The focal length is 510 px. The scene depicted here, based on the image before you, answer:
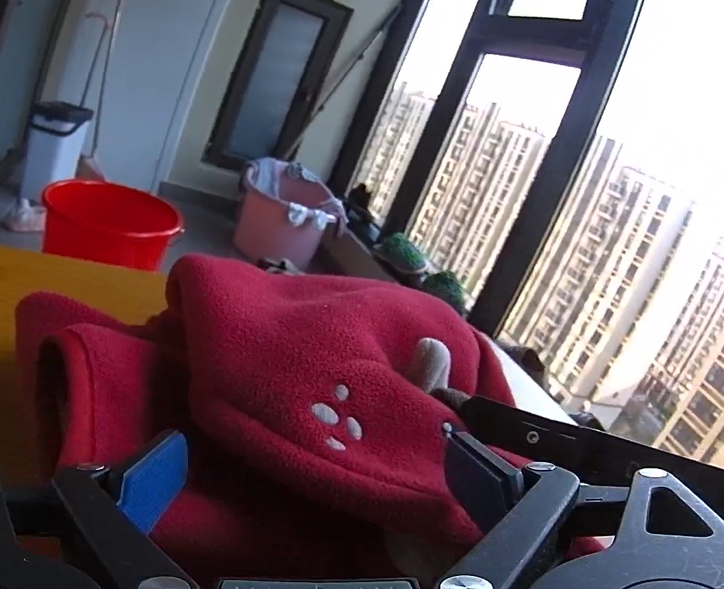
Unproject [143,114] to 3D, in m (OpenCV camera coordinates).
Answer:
(-1.011, -0.864, 2.158)

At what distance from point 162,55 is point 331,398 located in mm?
2390

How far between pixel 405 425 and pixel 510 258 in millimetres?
1339

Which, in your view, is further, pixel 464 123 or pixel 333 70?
pixel 333 70

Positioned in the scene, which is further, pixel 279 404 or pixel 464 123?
pixel 464 123

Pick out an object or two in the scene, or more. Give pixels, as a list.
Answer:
- bunched red fleece hooded garment (313, 385)

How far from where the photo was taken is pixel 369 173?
2483mm

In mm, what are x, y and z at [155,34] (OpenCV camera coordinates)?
(-920, -1213, 2006)

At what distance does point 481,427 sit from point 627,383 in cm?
110.0

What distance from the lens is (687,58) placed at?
3.449ft

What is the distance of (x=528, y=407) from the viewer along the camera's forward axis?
46.9 cm

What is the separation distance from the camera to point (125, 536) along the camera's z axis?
0.069 m

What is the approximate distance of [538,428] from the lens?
0.195 m

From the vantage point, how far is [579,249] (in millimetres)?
1317

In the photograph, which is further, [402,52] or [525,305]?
[402,52]

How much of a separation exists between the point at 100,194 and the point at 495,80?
143.2 centimetres

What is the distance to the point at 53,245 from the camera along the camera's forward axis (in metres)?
0.962

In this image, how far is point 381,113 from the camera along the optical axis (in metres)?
2.480
